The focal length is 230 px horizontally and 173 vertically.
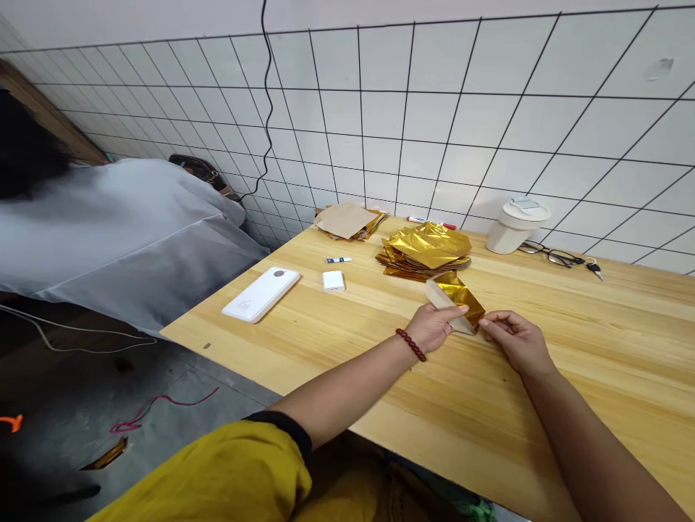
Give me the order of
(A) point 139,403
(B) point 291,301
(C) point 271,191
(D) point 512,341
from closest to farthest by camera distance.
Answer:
(D) point 512,341
(B) point 291,301
(C) point 271,191
(A) point 139,403

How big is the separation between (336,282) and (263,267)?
0.190m

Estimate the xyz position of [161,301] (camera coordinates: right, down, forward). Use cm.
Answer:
(-39.6, 11.5, 54.2)

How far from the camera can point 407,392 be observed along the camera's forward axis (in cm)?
31.3

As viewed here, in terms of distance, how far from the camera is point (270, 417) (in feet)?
0.858

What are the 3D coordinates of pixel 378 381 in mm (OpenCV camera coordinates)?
(42, 210, 296)

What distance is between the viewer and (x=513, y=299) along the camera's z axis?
0.423m

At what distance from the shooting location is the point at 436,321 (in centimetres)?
32.4

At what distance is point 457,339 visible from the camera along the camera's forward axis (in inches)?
14.34

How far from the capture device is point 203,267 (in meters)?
0.552

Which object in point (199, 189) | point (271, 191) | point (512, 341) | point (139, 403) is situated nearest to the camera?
point (512, 341)

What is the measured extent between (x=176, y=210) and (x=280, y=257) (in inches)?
8.60

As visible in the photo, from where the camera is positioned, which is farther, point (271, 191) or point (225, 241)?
point (271, 191)

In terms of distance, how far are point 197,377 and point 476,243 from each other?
1431 millimetres

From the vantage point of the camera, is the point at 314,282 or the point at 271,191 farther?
the point at 271,191

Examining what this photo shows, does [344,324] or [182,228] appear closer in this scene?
[344,324]

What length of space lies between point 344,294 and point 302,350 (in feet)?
0.486

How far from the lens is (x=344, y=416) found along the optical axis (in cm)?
26.7

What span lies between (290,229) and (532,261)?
0.910 meters

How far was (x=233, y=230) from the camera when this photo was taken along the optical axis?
600 millimetres

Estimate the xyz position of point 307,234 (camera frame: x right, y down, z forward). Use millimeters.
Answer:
(-104, -94, 636)

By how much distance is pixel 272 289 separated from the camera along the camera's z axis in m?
0.456

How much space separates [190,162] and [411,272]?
0.965 meters
